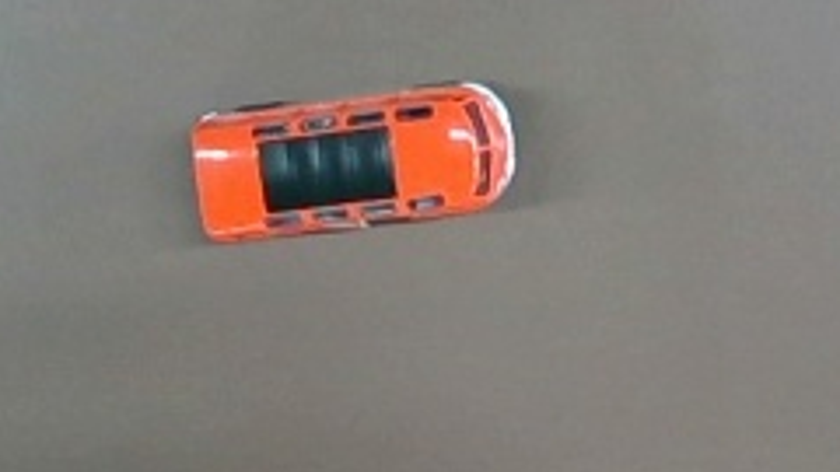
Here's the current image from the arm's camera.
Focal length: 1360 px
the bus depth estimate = 50.9 centimeters
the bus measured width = 4.9 centimeters
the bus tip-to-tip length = 11.8 centimeters
